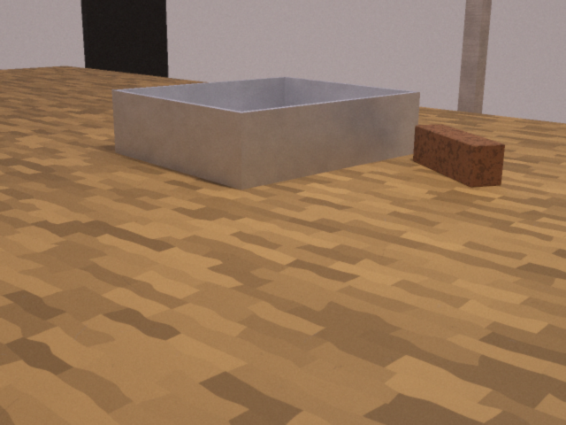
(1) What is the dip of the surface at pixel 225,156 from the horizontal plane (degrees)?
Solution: 90 deg
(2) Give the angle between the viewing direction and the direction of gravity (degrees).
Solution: 74 deg
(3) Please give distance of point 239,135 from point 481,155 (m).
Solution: 0.199 m
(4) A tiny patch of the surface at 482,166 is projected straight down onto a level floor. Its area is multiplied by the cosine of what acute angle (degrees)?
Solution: 90 deg
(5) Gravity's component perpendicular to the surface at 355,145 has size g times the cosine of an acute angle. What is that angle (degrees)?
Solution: 90 deg
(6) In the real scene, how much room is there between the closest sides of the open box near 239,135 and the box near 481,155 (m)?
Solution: 0.022 m
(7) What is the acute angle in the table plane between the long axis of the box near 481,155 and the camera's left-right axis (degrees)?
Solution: 74 deg
